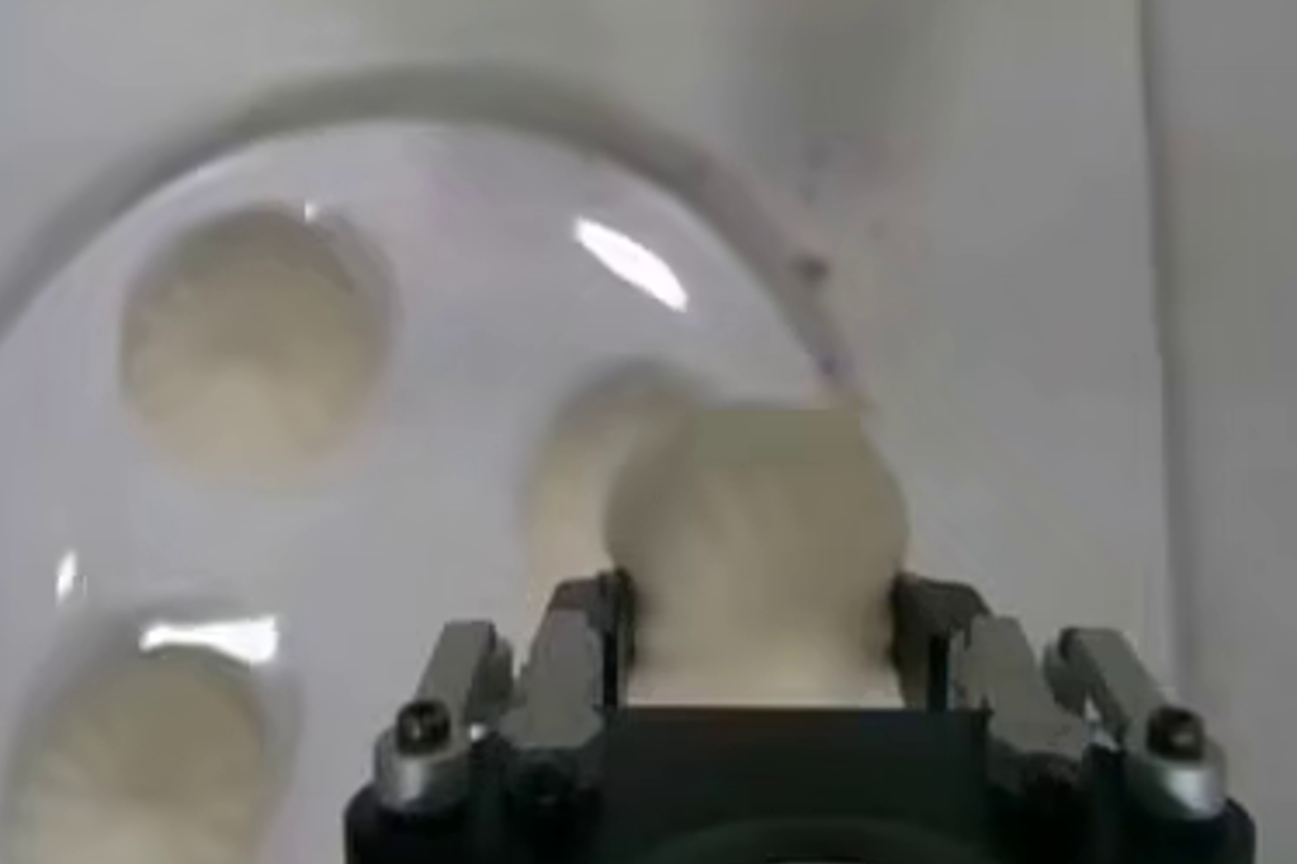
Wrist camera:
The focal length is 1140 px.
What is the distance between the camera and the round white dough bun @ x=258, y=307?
Roughly 0.409 meters.
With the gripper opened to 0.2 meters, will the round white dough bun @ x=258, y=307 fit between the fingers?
Yes.
